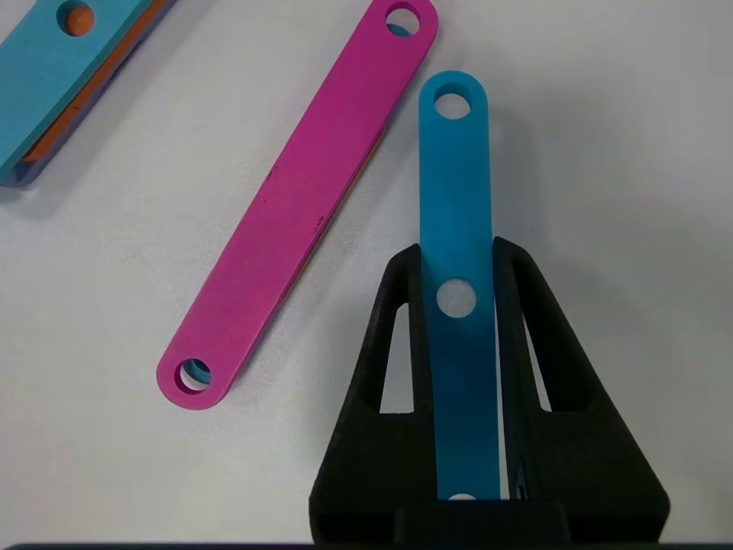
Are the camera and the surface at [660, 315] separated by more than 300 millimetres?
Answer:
no
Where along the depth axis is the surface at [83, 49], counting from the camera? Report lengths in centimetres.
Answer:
13.8 centimetres
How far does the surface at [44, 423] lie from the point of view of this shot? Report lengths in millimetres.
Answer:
152 millimetres
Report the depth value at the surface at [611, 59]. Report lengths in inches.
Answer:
5.7 inches
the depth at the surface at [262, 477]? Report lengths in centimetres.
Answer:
15.0 centimetres
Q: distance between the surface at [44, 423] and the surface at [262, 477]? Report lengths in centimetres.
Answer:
6.4 centimetres
